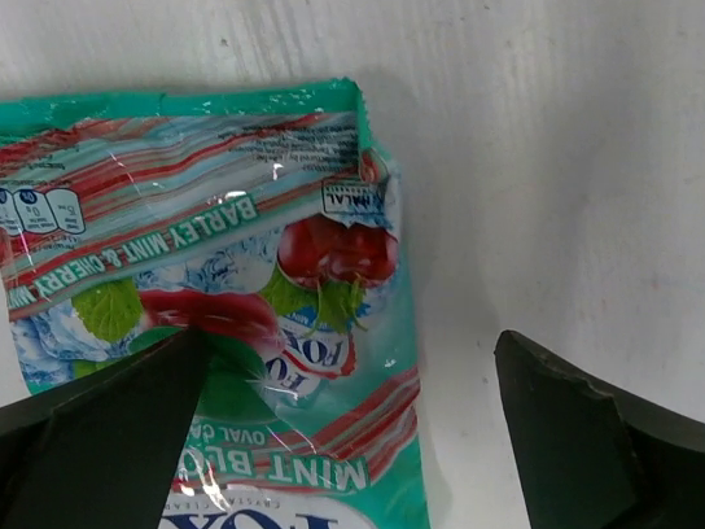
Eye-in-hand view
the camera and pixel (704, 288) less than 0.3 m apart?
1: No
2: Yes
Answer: 2: Yes
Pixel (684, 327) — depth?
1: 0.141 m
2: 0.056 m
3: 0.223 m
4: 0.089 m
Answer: 1: 0.141 m
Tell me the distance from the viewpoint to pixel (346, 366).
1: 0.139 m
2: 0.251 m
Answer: 1: 0.139 m
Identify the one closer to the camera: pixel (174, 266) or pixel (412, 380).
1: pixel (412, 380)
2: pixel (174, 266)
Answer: 2: pixel (174, 266)
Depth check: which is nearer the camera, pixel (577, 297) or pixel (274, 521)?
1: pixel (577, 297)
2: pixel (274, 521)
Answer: 1: pixel (577, 297)
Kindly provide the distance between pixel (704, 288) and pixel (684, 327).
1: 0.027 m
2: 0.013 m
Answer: 2: 0.013 m
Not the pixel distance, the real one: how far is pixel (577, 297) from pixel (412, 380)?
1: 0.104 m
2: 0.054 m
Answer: 2: 0.054 m
